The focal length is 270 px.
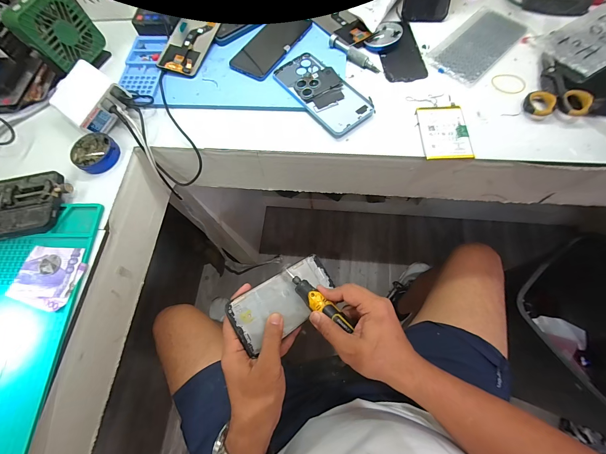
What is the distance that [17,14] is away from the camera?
0.388m

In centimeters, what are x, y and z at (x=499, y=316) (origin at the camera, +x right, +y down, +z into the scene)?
(35.9, 16.3, 49.2)

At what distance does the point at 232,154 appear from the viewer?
41.3 cm

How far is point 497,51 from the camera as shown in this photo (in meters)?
0.446

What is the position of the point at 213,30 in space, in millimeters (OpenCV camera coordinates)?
(-160, -351, 480)

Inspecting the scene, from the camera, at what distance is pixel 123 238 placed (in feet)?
1.320

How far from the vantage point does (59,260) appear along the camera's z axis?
348 mm

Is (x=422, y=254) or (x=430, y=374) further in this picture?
(x=422, y=254)

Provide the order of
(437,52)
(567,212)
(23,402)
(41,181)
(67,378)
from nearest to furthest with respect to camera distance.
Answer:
(23,402)
(67,378)
(41,181)
(437,52)
(567,212)

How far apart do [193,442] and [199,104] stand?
534 millimetres

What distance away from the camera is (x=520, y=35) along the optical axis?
462 millimetres

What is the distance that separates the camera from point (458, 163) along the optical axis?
15.33 inches

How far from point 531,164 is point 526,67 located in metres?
0.181

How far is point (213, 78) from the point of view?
1.504 ft

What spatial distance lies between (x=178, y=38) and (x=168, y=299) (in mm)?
969

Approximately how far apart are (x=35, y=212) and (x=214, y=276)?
0.776 meters

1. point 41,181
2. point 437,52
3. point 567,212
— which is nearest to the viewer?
point 41,181

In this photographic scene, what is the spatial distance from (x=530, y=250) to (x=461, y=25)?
3.468 feet

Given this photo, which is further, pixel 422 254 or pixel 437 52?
pixel 422 254

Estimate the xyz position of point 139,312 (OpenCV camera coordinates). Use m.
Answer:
(-0.631, 0.333, 1.042)

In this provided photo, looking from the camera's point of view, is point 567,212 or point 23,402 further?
point 567,212

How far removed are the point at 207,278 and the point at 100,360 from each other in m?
0.742

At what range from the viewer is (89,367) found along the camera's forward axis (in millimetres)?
355
